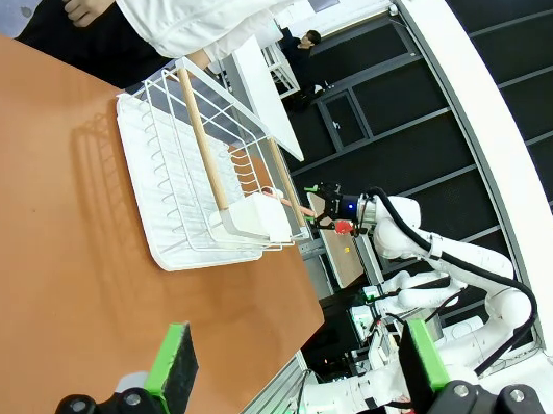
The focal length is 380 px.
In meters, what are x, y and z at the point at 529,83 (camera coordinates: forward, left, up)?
(2.934, -2.416, 1.230)

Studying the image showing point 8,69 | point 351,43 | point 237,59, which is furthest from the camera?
point 351,43

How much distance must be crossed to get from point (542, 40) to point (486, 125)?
4.103 ft

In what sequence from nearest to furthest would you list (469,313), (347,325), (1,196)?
(1,196)
(347,325)
(469,313)

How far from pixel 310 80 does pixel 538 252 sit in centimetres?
279.2

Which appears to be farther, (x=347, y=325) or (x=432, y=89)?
(x=432, y=89)

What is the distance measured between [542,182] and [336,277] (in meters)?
2.322

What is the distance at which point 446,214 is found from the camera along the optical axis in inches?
130.10

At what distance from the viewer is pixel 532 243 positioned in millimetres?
2810

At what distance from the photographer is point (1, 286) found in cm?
27.6

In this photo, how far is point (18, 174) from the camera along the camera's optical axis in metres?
0.343

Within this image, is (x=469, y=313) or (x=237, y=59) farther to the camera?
(x=469, y=313)

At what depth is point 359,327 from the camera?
202.4 cm

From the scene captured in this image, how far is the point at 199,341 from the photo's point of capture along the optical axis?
20.96 inches

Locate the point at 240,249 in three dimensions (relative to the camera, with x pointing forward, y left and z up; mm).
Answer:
(784, 76, -88)

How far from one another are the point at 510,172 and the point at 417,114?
1055 millimetres

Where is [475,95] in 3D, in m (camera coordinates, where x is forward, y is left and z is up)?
(3.061, -1.824, 1.060)

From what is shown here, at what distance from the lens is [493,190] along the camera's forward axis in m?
3.063

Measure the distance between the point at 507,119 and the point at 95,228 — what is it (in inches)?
139.57

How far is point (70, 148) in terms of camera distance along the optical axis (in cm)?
43.8

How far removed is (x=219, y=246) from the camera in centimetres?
69.0

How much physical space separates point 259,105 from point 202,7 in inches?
28.42
